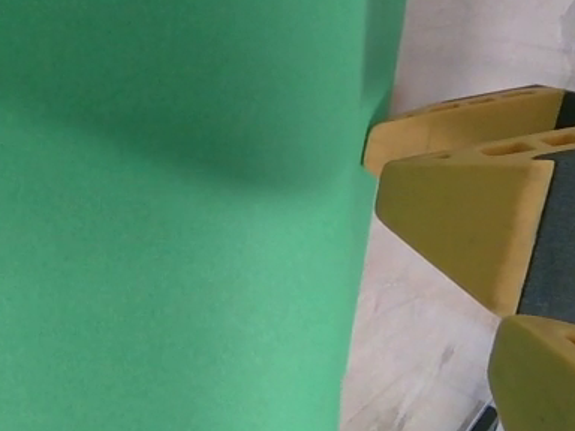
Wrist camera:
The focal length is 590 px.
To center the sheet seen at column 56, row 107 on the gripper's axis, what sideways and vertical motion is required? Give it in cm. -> 2.7 to the left, 3.3 up
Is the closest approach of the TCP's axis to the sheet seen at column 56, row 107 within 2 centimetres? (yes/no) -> No
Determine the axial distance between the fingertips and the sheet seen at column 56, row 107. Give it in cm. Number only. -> 2.0
